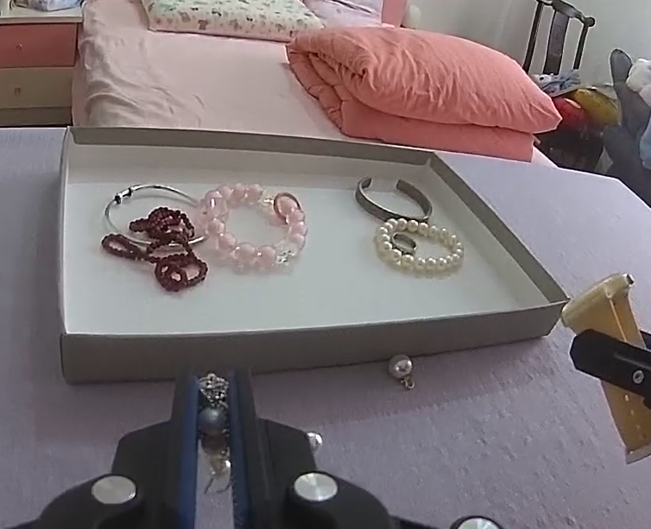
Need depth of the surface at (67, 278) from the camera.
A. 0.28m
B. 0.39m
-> A
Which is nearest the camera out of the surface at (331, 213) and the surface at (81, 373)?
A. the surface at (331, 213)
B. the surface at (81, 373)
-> B
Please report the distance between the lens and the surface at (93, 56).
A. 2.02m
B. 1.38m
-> B
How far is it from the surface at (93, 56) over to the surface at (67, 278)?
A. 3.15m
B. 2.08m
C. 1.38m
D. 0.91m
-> C
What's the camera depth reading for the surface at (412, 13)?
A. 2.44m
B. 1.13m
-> A
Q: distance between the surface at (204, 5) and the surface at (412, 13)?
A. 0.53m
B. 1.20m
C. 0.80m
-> B
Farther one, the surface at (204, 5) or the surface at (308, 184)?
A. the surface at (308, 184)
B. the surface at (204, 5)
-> B
